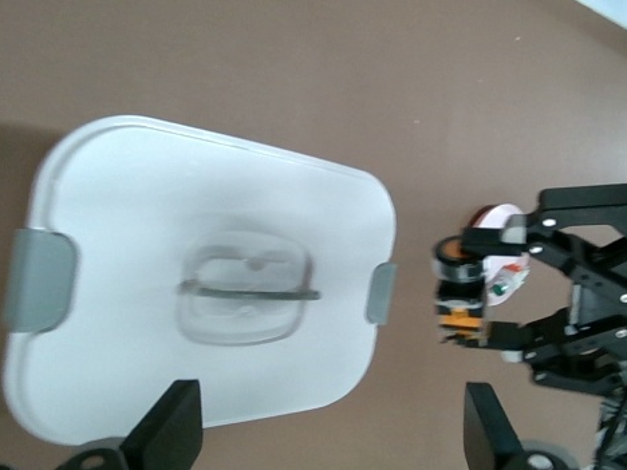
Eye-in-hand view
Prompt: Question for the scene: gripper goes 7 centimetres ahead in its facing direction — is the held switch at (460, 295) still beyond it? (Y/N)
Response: Y

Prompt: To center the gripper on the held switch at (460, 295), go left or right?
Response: right

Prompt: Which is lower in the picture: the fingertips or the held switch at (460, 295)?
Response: the fingertips

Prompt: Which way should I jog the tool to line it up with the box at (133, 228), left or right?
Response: left

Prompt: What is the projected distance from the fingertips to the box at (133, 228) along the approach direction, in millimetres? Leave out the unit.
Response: 201

